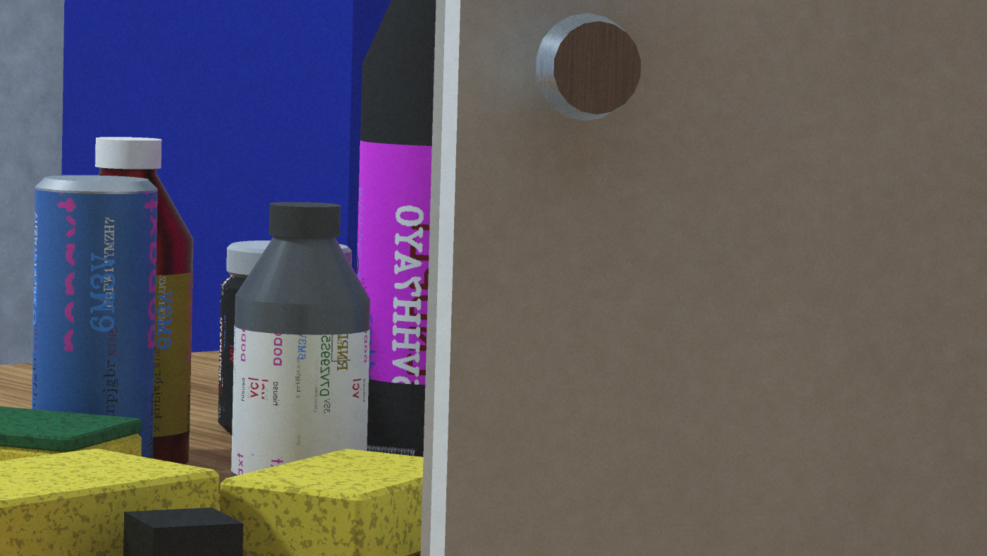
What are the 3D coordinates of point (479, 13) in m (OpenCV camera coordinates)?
(-0.004, -0.070, 0.744)

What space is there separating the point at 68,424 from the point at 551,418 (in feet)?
1.511

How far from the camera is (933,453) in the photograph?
795 mm

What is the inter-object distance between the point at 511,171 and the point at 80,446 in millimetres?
445

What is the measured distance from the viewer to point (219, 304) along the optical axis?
12.255ft

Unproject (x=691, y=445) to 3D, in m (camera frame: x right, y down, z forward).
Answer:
(0.054, 0.046, 0.773)

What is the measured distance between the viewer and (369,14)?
3.511m

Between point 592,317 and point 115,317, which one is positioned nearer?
point 592,317

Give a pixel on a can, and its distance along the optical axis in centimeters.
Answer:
(95, 298), 121.3 centimeters

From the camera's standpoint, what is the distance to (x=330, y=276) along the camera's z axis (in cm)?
117.4

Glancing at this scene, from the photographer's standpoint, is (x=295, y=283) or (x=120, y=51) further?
(x=120, y=51)

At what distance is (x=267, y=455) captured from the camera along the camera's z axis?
1.172 metres

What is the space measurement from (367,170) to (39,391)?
7.48 inches

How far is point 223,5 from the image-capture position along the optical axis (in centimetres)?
370.3

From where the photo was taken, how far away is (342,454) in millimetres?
1115

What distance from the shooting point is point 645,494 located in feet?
2.529

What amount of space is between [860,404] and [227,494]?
1.090 feet
